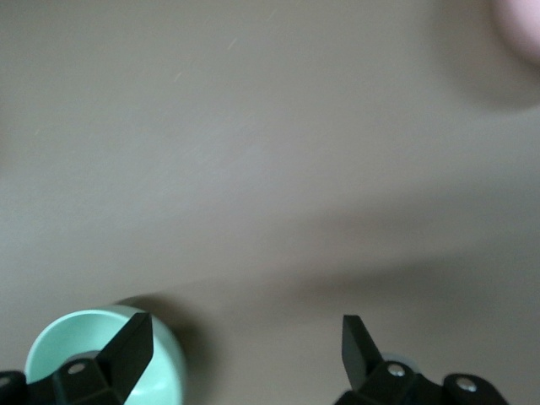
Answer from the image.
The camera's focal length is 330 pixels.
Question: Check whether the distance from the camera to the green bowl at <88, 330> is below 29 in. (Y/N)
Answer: Y

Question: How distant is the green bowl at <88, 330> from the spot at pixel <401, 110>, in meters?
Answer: approx. 0.336 m

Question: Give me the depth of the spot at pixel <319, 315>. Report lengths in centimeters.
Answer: approx. 29.5 cm

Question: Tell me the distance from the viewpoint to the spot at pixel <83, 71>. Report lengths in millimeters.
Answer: approx. 309 mm

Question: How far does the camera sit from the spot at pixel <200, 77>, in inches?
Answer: approx. 11.6 in

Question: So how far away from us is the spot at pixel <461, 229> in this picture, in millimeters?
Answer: approx. 274 mm

